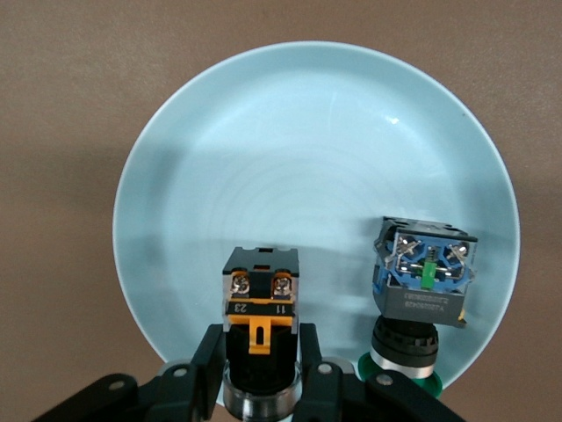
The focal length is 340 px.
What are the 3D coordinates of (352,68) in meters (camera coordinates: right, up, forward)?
(0.029, 0.062, 0.143)

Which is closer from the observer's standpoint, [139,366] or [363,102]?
[363,102]

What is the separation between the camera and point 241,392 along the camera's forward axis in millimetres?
128

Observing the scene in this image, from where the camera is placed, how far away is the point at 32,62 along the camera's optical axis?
0.170 metres

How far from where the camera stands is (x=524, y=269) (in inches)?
6.49

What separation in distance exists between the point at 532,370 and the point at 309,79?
7.29 inches

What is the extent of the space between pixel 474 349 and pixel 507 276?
37 mm

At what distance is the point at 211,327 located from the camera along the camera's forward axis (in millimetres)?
158

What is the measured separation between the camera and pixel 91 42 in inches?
6.48

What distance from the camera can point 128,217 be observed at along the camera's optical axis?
0.547 ft

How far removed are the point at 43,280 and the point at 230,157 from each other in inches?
5.36

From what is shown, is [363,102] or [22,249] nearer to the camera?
[363,102]

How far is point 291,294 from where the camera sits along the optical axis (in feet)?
0.429

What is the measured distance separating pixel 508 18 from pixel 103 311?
0.820ft

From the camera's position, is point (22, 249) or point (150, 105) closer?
point (150, 105)

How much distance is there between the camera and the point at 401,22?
0.484 feet

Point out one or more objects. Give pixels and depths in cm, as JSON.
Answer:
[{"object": "blue switch", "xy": [423, 281], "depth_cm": 14.0}, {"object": "orange switch", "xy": [259, 308], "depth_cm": 12.7}]

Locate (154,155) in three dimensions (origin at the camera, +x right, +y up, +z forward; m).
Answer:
(-0.061, 0.028, 0.161)
